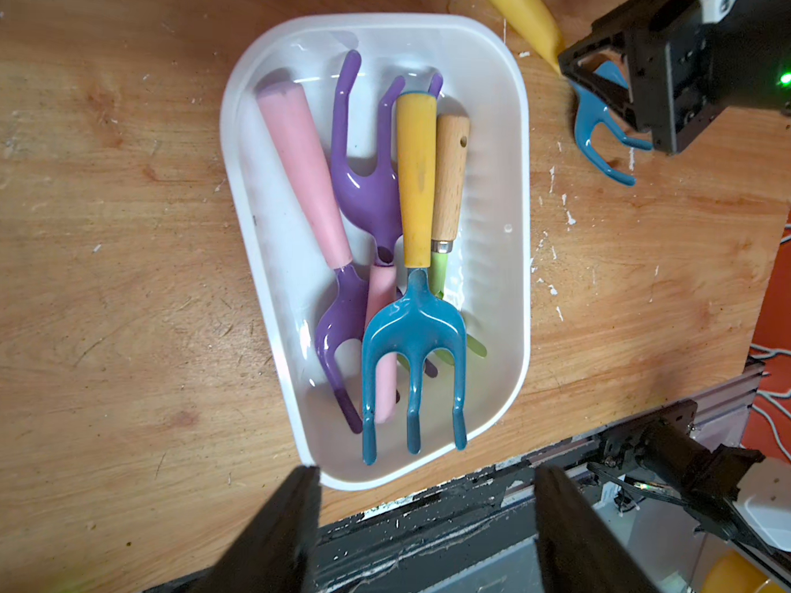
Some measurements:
Q: What forward distance along the gripper's axis separates the fingertips from the wooden handle near (452, 131) (centimeters)? Number only.
A: 19.8
Q: Along the approach vector, what's the offset from the TCP to the white storage box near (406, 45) (centimeters)? Number only.
A: 17.8
Q: Is the gripper more to the left than the wooden handle near (452, 131) is?
A: yes
Q: Is the robot's tool lined up with the white storage box, allowing 5 cm of error?
A: no
Q: vertical gripper-frame offset to the wooden handle near (452, 131) (centimeters)? Number only. Count down as positive.
A: -4.6
